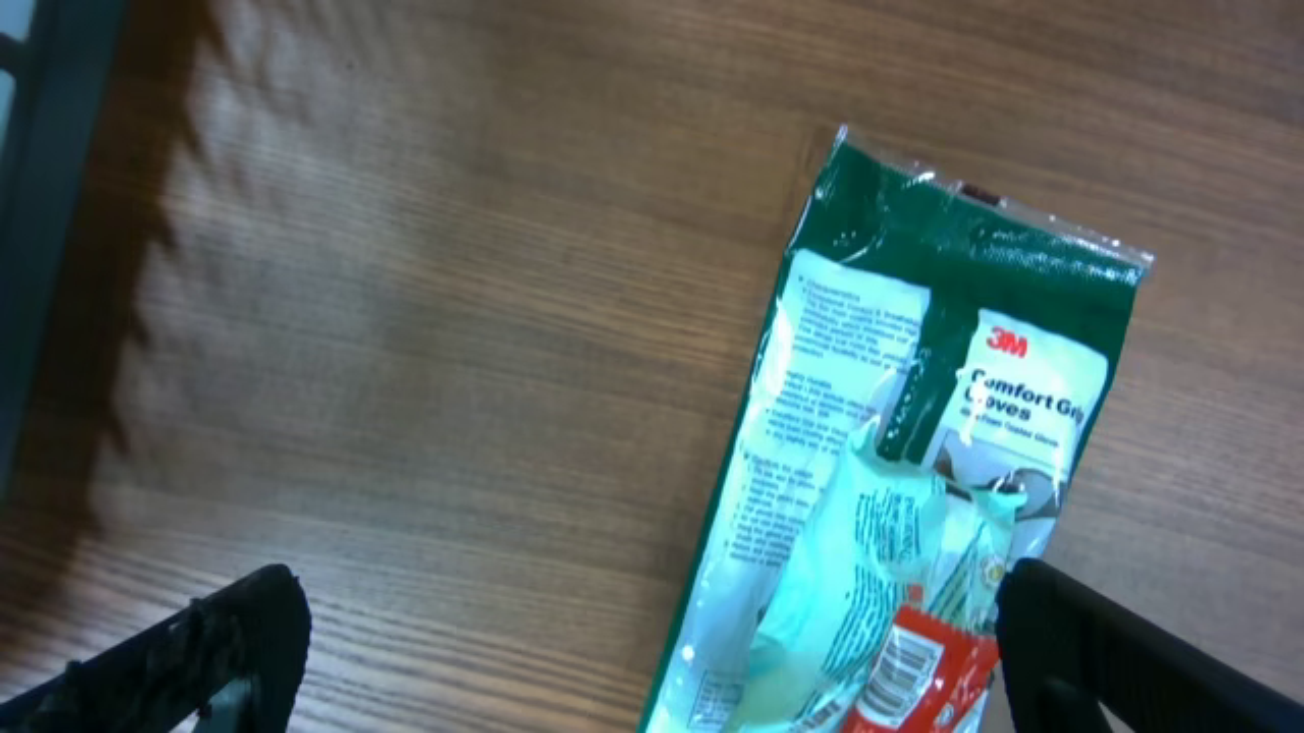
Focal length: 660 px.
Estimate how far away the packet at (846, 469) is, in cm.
25.0
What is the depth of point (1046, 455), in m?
0.245
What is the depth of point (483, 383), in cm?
24.6
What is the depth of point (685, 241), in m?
0.248
